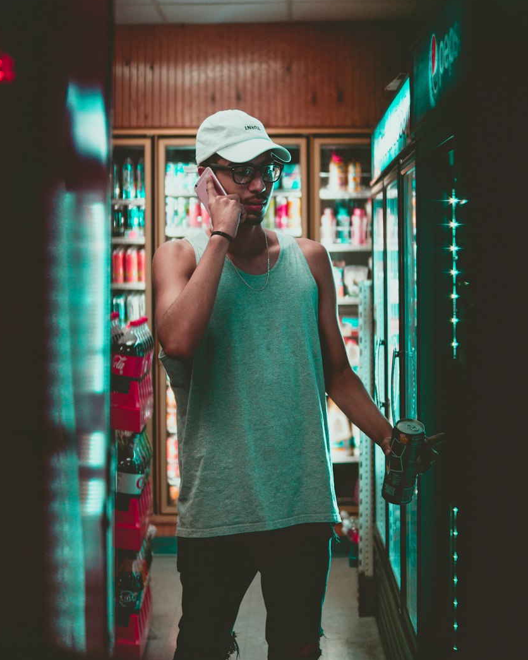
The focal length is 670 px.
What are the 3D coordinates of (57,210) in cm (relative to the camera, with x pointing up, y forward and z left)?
(26, 143, 44)

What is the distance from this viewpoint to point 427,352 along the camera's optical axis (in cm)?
240

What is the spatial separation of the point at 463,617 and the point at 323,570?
347 mm

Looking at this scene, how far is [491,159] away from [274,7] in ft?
11.5

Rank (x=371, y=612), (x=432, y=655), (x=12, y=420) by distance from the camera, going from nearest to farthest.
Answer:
(x=12, y=420) → (x=432, y=655) → (x=371, y=612)

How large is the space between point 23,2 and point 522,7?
1031 millimetres

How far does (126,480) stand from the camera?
8.84ft

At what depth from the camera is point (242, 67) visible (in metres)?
4.72

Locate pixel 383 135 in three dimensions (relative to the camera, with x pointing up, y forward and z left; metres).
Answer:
(0.98, 3.40, -0.60)

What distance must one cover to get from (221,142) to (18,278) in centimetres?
59

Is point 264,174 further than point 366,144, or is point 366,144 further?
point 366,144

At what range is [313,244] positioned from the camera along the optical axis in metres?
1.76

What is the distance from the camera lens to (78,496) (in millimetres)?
1535

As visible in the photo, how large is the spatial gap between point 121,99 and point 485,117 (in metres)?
3.76

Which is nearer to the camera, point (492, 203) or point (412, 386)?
point (492, 203)

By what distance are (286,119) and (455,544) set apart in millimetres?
3398

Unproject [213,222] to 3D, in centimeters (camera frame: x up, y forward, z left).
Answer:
(25, 157, 12)

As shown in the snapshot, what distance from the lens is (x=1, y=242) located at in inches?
49.6

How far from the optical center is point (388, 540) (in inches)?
131

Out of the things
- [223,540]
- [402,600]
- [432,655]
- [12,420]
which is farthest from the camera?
[402,600]

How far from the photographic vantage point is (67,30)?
4.69ft

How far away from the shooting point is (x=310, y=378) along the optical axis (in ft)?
5.28

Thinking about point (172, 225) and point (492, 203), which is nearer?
point (492, 203)
